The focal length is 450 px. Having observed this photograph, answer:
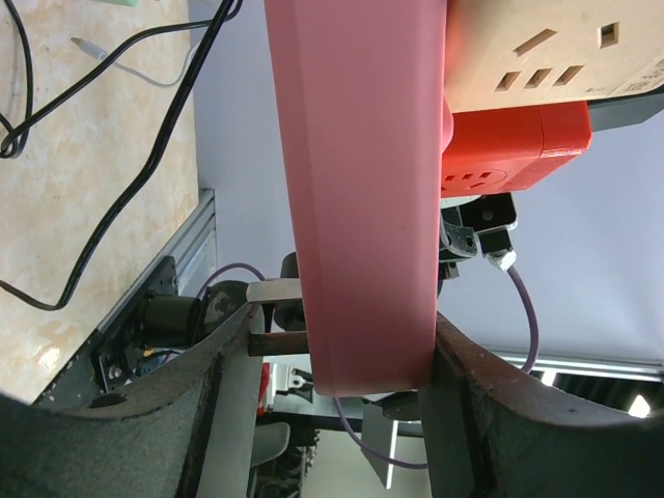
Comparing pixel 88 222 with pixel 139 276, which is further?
pixel 139 276

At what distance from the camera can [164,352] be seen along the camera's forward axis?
540mm

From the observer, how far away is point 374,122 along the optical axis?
0.08 metres

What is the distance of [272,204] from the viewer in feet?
2.59

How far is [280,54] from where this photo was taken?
0.08 m

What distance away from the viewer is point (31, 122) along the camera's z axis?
0.30m

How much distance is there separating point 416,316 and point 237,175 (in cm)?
70.4

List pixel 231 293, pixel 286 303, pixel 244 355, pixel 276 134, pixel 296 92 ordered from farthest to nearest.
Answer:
pixel 276 134
pixel 231 293
pixel 286 303
pixel 244 355
pixel 296 92

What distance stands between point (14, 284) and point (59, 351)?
8.8 centimetres

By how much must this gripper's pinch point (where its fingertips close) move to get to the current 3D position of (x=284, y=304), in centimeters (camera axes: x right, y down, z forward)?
(-4.4, 2.9, 24.4)

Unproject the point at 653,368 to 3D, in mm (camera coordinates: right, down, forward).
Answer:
(621, 232, 848)

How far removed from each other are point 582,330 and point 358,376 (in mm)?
883

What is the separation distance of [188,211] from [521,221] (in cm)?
54.0

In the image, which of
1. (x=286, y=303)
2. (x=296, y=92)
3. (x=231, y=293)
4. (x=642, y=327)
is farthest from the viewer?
(x=642, y=327)

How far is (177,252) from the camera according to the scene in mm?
635

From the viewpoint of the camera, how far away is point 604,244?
0.76 m

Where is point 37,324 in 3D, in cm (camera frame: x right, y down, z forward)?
(-22.8, 5.8, 34.8)

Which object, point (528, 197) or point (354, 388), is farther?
point (528, 197)

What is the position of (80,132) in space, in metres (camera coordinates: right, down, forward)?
(-0.213, -0.099, 0.380)

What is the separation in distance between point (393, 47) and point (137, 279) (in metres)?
0.51

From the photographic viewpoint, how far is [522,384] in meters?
0.08

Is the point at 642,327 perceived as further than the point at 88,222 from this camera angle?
Yes

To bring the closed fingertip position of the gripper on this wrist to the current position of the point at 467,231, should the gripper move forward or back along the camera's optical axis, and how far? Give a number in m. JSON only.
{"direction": "forward", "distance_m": 0.201}

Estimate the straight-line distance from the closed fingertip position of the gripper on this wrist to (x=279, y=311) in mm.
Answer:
253

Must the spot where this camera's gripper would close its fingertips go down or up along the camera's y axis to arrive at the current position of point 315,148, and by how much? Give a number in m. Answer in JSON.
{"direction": "up", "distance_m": 0.038}

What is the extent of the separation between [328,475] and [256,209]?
13.823 feet

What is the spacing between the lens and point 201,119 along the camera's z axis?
0.72 m
